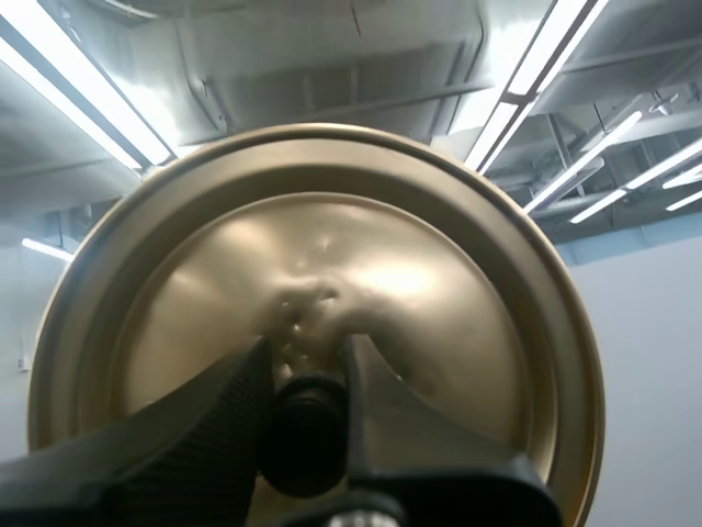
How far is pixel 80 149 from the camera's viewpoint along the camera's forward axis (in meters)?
2.16

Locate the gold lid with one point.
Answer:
(329, 251)

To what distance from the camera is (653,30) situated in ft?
7.31

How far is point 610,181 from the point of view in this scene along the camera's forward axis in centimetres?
523.9

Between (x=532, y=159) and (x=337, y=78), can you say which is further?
(x=532, y=159)

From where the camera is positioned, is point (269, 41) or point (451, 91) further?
point (451, 91)

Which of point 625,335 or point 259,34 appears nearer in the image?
point 625,335

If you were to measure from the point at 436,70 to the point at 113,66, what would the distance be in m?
1.51

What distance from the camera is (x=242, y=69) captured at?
191.2 cm

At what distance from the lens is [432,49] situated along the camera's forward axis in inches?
79.03

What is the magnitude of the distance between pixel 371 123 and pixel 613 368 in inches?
87.67

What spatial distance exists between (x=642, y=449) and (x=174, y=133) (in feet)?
7.60

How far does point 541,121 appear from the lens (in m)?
4.52

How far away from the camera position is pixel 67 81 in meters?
1.47

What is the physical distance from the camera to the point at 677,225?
591.1 centimetres

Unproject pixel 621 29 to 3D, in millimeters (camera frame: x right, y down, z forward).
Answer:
(1342, -1192, 2159)

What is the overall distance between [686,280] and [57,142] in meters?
2.52

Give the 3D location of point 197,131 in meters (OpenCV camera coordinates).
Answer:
(-0.849, -0.692, 2.244)
